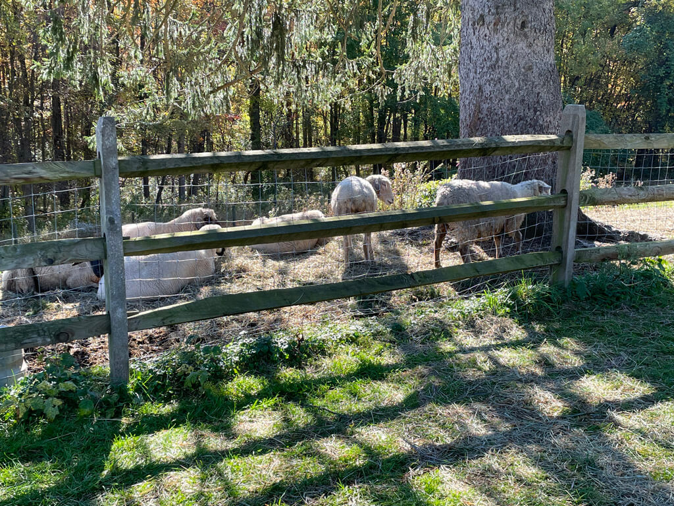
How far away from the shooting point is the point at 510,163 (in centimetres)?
705

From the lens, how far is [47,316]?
5.70 metres

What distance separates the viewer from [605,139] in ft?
16.6

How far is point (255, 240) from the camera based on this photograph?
3924mm

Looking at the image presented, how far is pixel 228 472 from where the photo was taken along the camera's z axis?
2.65 metres

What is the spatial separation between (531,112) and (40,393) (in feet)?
20.5

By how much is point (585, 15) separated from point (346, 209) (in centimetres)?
2779

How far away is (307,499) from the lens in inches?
96.1

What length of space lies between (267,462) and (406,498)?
741 millimetres

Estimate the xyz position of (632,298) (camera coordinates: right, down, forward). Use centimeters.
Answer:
(280, 43, 504)

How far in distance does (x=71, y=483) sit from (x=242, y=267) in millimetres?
4971

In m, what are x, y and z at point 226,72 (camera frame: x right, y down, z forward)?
(-2.25, -3.67, 10.84)

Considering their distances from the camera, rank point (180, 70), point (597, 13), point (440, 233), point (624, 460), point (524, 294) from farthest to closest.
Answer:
point (597, 13)
point (180, 70)
point (440, 233)
point (524, 294)
point (624, 460)

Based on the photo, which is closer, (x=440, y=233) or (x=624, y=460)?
(x=624, y=460)

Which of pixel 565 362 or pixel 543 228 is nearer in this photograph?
pixel 565 362

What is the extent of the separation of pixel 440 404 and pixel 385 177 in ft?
20.1

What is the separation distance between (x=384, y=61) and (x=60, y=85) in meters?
13.7

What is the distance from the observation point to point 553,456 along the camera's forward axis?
8.99 ft

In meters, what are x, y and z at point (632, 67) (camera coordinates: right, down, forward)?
(16.46, -10.33, 29.64)

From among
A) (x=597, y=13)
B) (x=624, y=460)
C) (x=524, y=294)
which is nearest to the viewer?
(x=624, y=460)

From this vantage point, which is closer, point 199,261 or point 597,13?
point 199,261

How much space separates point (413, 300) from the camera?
5363 millimetres

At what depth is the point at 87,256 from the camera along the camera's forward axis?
3449mm
